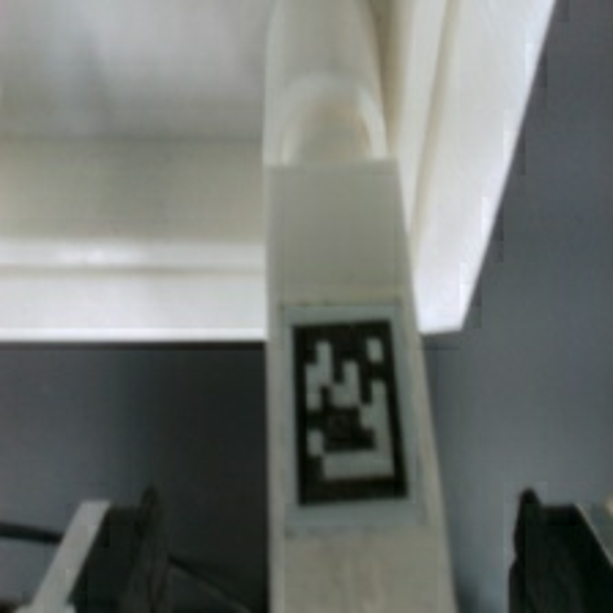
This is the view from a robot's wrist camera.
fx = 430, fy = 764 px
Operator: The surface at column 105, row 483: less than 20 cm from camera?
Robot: No.
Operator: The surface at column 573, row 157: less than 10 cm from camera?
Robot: No.
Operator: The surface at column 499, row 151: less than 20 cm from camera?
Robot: Yes.
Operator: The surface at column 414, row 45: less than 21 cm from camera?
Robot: Yes.
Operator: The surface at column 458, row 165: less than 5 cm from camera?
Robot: No.
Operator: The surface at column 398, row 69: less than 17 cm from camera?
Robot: Yes.
